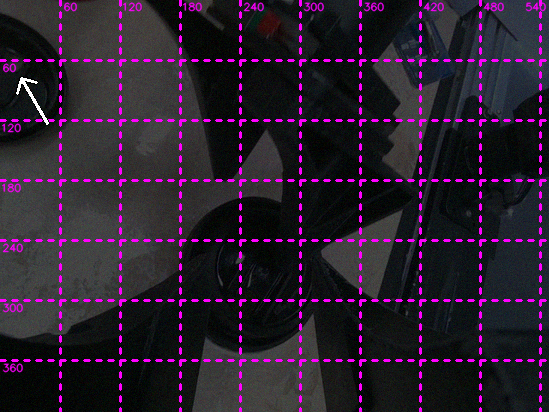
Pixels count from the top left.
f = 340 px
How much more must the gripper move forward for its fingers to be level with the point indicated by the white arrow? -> approximately 14.6 cm
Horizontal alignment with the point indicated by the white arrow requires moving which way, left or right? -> left
